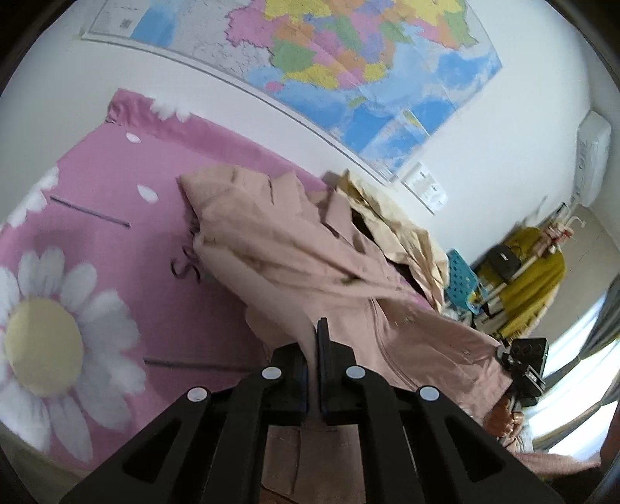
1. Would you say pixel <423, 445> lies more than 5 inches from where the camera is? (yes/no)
no
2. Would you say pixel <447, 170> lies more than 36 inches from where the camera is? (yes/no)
no
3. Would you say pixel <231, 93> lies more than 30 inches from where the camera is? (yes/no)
no
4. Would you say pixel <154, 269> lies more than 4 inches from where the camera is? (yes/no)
yes
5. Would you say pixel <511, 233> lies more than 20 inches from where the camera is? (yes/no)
yes
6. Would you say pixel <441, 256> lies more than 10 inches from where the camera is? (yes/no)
yes
